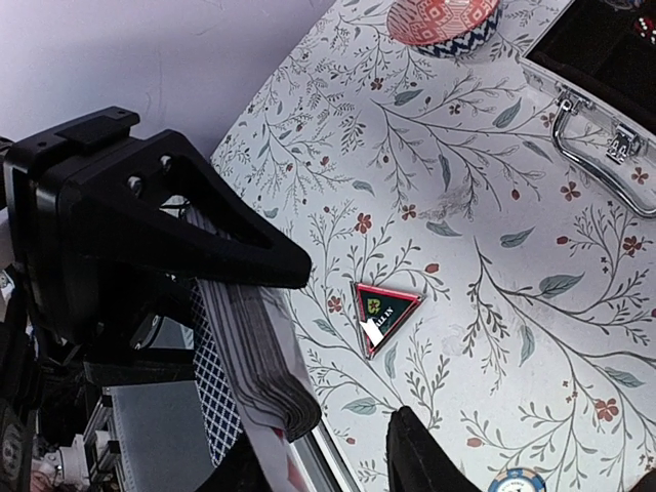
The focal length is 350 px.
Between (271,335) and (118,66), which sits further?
(118,66)

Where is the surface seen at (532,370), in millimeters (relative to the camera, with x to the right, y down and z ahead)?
(130, 81, 189)

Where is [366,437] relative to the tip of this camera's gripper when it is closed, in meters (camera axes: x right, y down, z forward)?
(0.028, 0.102, 0.157)

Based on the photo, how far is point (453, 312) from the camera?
0.781 ft

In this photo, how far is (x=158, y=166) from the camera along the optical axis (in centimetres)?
10.6

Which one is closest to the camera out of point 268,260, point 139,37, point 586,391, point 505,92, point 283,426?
point 283,426

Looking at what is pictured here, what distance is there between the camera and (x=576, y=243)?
0.191m

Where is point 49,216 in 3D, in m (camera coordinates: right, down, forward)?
(-0.078, -0.008, 0.076)

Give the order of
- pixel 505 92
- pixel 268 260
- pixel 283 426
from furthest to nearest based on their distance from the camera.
1. pixel 505 92
2. pixel 268 260
3. pixel 283 426

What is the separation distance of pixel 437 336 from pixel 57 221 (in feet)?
0.773

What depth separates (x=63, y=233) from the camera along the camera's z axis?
0.078 metres

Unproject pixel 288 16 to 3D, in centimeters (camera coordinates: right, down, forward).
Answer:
(-7.2, -39.7, 51.9)

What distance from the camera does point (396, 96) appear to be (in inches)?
13.03

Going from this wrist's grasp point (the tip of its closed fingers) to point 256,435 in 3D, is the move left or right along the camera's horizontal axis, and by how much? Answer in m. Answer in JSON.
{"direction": "left", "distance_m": 0.019}

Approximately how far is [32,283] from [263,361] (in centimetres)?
9.0

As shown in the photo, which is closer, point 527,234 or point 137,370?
point 137,370

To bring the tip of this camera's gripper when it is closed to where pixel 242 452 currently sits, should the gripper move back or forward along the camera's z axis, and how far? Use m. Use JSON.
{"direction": "back", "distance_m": 0.024}

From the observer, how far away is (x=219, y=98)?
0.574 m

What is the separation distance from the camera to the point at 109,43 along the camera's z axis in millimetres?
418

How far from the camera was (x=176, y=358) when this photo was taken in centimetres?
12.7

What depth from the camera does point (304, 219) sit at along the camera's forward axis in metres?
0.366

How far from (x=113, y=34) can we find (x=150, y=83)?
112 mm

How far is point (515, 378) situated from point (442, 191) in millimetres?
154

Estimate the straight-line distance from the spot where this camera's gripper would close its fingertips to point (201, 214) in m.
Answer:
0.087

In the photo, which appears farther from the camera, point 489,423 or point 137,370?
point 489,423

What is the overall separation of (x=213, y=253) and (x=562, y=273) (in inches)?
8.24

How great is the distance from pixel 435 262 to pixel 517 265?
6.4 cm
